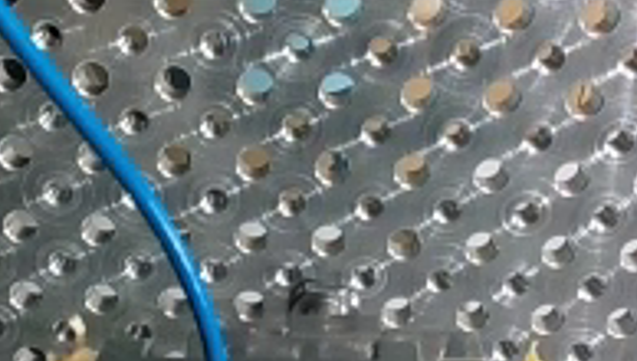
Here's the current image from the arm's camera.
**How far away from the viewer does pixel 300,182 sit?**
25.2 centimeters.

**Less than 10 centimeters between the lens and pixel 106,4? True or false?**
False.

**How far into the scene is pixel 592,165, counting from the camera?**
25.2 centimeters.

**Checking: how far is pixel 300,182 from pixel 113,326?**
6.6 centimeters.

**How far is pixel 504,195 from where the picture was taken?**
25.4 centimeters.

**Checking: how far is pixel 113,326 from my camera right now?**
26.6 centimeters.

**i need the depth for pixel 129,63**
24.1 centimeters.

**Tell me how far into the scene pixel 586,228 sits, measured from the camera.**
25.8 centimeters.

